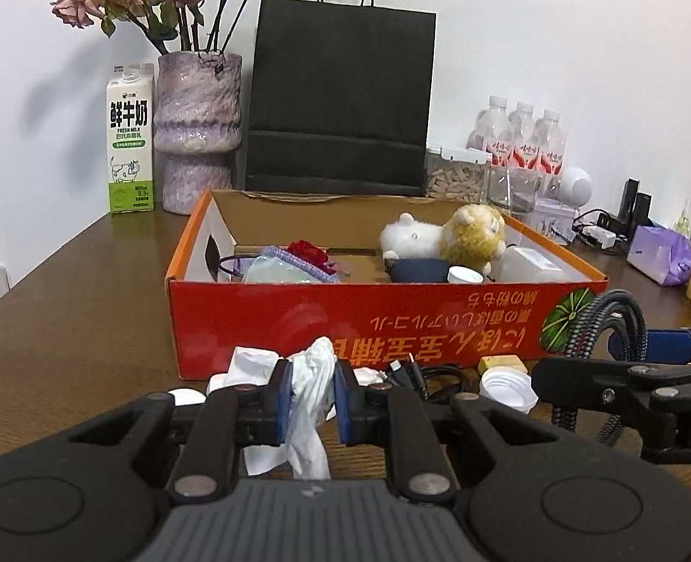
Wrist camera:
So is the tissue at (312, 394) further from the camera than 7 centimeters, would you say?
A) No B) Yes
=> B) Yes
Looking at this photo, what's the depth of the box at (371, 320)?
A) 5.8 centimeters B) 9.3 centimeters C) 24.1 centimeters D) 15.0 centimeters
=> C) 24.1 centimeters
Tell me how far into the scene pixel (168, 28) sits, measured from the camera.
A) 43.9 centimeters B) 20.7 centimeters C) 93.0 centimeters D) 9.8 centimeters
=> A) 43.9 centimeters
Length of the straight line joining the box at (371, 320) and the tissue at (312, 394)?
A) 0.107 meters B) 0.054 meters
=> A) 0.107 meters
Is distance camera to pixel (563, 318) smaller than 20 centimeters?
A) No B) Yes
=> A) No
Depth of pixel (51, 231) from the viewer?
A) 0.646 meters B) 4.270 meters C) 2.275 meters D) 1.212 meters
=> A) 0.646 meters
